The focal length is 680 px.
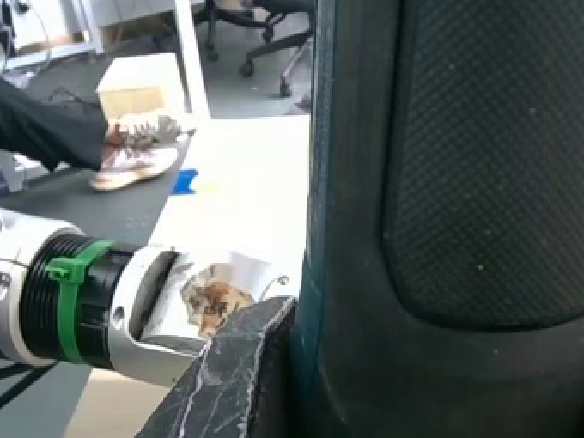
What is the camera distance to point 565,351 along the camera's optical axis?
0.213 ft

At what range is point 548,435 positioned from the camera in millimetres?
69

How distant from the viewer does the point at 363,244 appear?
6.3 cm

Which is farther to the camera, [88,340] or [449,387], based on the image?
[88,340]

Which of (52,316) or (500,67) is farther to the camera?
(52,316)

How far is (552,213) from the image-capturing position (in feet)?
0.19

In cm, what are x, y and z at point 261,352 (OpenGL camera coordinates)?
(-0.3, -1.5, -7.4)

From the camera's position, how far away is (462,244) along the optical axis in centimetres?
5.9

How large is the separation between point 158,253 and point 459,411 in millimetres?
264

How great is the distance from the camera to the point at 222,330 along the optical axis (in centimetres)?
8.1

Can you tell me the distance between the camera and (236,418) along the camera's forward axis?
2.55 inches

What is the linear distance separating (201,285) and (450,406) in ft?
0.84

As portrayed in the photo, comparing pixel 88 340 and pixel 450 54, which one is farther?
pixel 88 340

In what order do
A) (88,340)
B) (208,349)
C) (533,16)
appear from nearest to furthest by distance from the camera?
(533,16) < (208,349) < (88,340)

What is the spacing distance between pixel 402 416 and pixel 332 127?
0.03 m

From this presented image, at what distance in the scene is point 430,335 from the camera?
6.3 cm

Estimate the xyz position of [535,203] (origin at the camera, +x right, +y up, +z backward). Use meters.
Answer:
(0.022, 0.001, -0.058)

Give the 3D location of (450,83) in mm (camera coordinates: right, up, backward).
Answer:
(13, 11, -56)

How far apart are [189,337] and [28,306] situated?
0.07 m

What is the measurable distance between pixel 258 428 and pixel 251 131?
0.62 m

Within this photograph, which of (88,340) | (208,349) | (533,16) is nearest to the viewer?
(533,16)

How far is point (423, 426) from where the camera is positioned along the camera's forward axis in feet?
0.22
